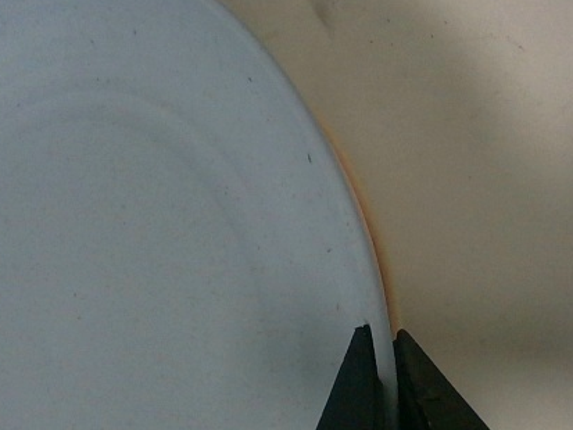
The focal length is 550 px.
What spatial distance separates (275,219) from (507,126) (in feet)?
0.24

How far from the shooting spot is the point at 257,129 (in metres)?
0.12

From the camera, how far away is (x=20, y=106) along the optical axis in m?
0.17

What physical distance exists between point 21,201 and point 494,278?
135mm

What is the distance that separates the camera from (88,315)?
14.8 centimetres

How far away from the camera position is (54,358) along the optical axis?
153 millimetres

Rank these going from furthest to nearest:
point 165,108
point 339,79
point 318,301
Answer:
1. point 339,79
2. point 165,108
3. point 318,301

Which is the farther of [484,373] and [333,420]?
[484,373]

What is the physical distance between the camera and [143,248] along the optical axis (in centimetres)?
14.0

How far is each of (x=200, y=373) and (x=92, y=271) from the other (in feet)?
0.14

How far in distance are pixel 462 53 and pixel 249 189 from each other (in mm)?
79

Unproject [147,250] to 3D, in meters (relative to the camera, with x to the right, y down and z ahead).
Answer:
(-0.034, 0.009, 0.140)

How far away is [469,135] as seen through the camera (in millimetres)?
151

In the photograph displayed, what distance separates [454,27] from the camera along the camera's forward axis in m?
0.16

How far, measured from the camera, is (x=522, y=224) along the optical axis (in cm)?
14.1

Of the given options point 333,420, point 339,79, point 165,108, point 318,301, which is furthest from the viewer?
point 339,79

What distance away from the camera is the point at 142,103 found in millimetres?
142

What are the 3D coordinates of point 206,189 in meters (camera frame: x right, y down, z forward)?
(-0.019, -0.006, 0.132)

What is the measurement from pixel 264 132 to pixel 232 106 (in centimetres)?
1.2

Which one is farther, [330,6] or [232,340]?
[330,6]

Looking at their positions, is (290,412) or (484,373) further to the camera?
(484,373)

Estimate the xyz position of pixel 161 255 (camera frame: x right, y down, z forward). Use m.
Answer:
(-0.031, 0.010, 0.137)

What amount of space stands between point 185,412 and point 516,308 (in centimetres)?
8.6
